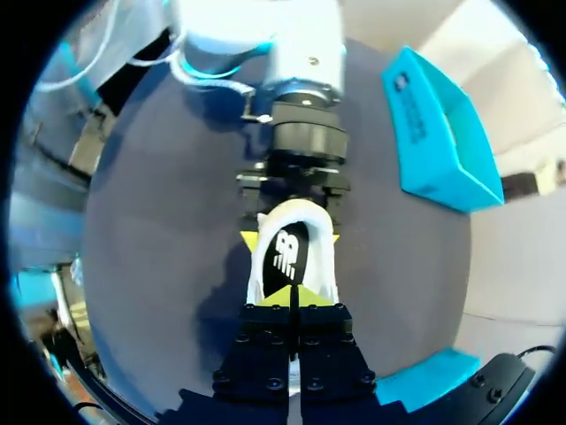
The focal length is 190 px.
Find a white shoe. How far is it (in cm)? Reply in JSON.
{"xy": [309, 212], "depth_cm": 16.1}
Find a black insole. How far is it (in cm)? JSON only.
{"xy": [287, 251], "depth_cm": 22.5}
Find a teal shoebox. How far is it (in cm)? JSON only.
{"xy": [447, 163], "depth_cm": 20.8}
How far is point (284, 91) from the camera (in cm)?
16.7
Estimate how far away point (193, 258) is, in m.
0.239
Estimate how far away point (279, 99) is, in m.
0.176
